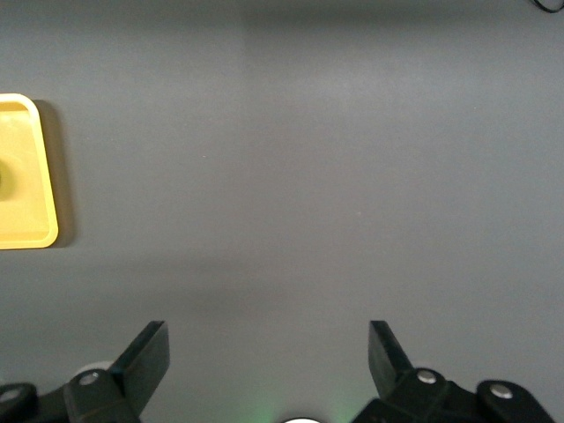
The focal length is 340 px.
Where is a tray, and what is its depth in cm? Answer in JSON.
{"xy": [25, 230], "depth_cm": 63.4}
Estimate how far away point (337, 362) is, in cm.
67.2
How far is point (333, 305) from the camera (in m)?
0.650
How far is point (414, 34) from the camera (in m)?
0.558
